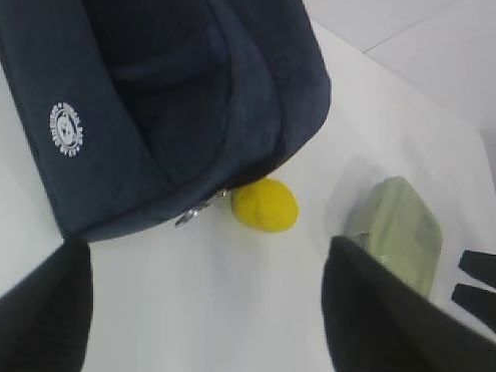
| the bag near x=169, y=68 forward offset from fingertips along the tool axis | 5.7 in |
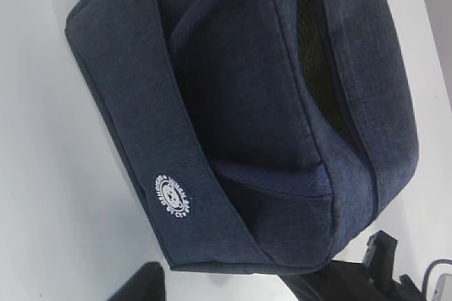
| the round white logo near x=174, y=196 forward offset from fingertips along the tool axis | 5.4 in |
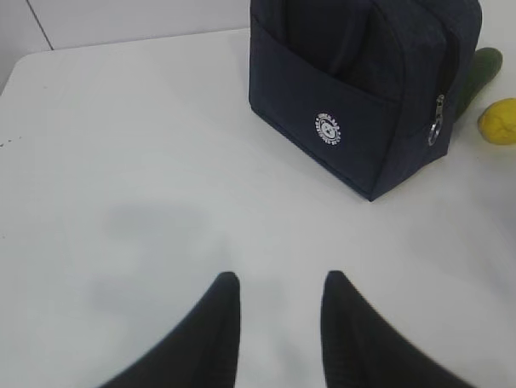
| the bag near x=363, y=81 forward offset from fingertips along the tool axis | 10.8 in |
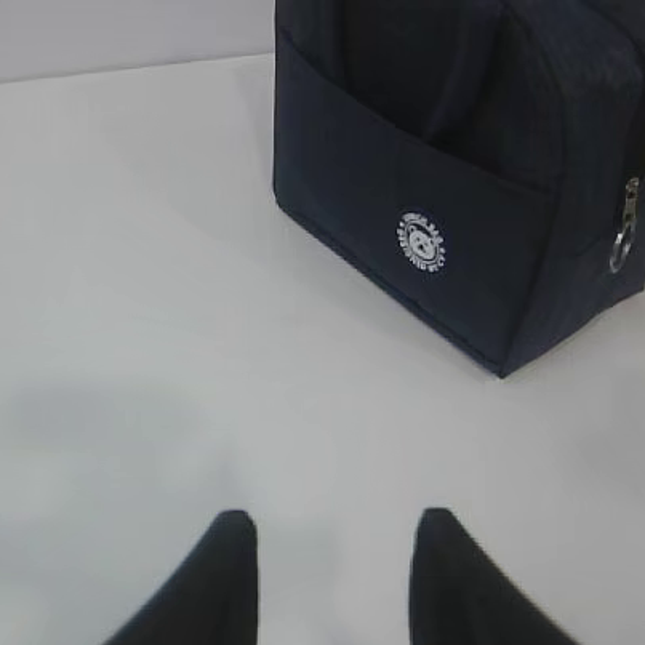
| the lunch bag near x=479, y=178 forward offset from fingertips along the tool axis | 10.6 in |
